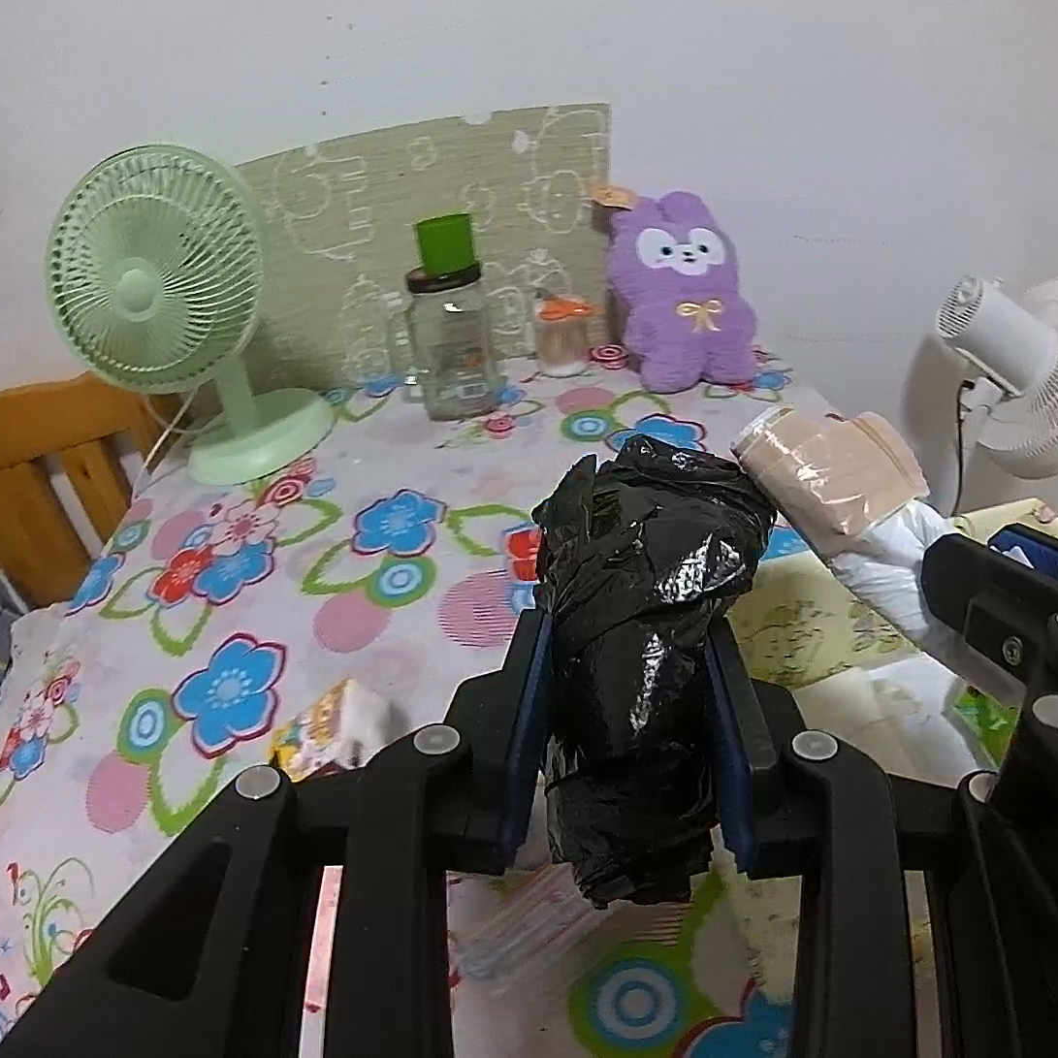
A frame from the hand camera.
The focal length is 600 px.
### Give me the width of the purple plush bunny, please.
Options: 8 cm | 13 cm | 4 cm | 21 cm
13 cm

### Which of these two is further from the camera: the flowered tablecloth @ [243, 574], the purple plush bunny?
Options: the purple plush bunny | the flowered tablecloth
the purple plush bunny

### Which lies at a shorter distance from the camera: the small bottle or the green desk fan?
Options: the small bottle | the green desk fan
the green desk fan

